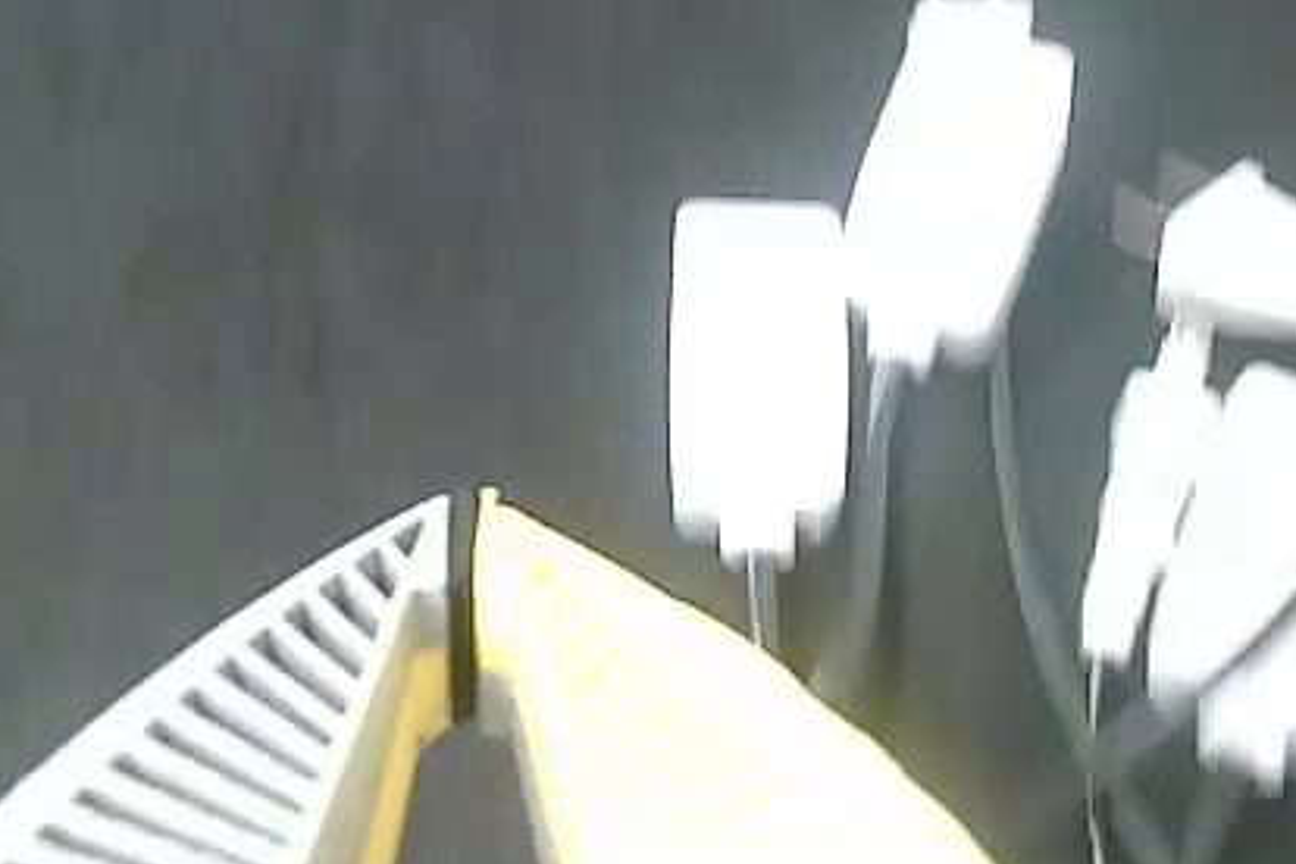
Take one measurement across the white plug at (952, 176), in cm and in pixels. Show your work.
Physical size ≈ 3.3 cm
Opposite edges: (869, 148), (1043, 208)
Apparent size = sqrt((1043 - 869)^2 + (208 - 148)^2) = 184 px
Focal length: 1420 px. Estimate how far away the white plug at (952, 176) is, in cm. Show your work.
Distance = focal length * physical size / apparent size = 1420 * 3.3 / 184 = 25.5 cm
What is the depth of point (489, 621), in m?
0.115
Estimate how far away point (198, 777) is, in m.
0.091
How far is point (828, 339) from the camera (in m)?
0.244
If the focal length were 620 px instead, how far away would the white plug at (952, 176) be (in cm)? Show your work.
Distance = focal length * physical size / apparent size = 620 * 3.3 / 184 = 11.1 cm
